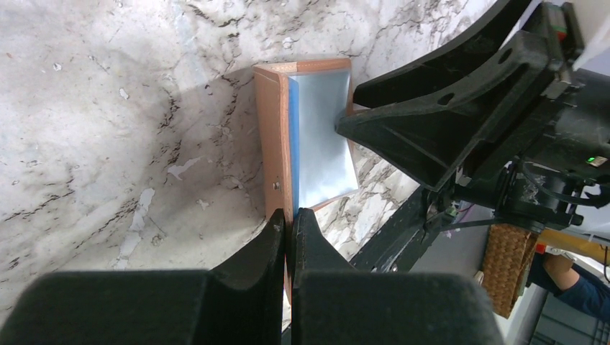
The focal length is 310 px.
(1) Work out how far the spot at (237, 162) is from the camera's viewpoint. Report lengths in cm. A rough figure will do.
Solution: Approximately 19 cm.
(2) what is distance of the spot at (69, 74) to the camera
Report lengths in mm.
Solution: 120 mm.
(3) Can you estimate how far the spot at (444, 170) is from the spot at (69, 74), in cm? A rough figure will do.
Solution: Straight line: 20 cm.
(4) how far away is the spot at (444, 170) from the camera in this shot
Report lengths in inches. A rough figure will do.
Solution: Its depth is about 8 in.
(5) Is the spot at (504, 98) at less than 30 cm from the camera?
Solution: yes
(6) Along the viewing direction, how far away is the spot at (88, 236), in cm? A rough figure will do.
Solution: The depth is 14 cm.
